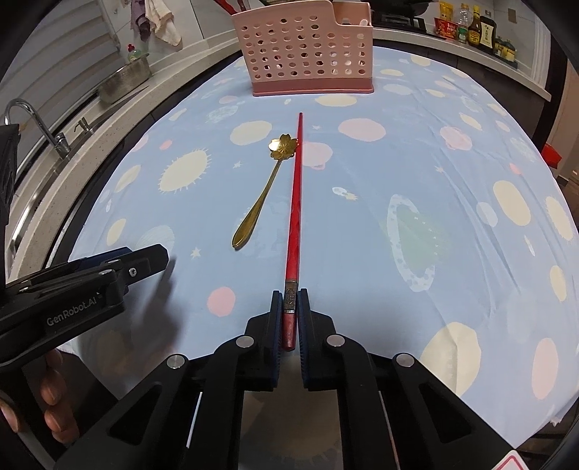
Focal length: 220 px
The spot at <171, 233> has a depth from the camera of 17.1 centimeters.
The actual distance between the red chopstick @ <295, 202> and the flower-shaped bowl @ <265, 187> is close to 3.2 centimeters.
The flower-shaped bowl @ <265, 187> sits 17.7 centimeters from the camera.
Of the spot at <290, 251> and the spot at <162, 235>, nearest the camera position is the spot at <290, 251>.
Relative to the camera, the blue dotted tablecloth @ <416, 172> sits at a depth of 16.1 centimeters.
